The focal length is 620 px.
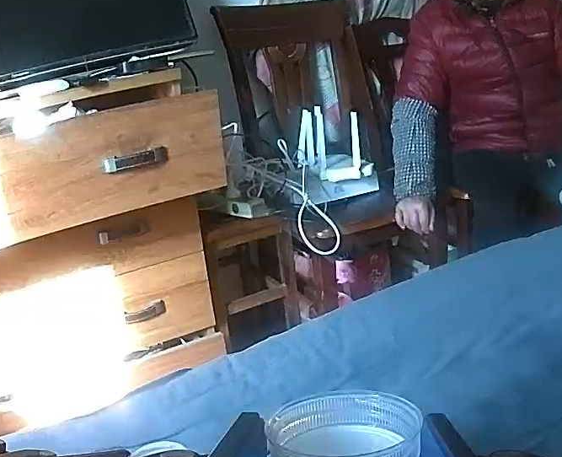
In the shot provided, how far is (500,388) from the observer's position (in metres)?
0.682

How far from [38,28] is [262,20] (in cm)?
66.7

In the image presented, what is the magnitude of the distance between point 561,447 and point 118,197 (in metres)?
0.844

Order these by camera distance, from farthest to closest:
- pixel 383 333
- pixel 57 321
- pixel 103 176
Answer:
pixel 57 321, pixel 103 176, pixel 383 333

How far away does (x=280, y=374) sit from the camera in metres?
0.756

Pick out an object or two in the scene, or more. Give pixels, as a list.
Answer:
- clear plastic lid (345,439)

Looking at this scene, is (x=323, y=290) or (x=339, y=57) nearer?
(x=323, y=290)

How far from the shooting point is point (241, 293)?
1621 mm

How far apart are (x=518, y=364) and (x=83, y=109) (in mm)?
948

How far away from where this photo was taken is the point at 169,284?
1.395m

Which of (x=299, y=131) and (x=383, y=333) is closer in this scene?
(x=383, y=333)

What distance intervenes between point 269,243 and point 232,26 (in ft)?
2.034

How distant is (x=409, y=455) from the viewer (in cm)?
12.3

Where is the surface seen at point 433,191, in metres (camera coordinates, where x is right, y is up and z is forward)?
(0.386, 0.096, 1.569)

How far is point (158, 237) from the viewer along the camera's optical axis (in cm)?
134.9

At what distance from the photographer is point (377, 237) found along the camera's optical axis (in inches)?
61.59

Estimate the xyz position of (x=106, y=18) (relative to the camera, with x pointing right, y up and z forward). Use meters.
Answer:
(-0.426, 0.508, 1.420)

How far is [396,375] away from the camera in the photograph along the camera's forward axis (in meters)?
0.731
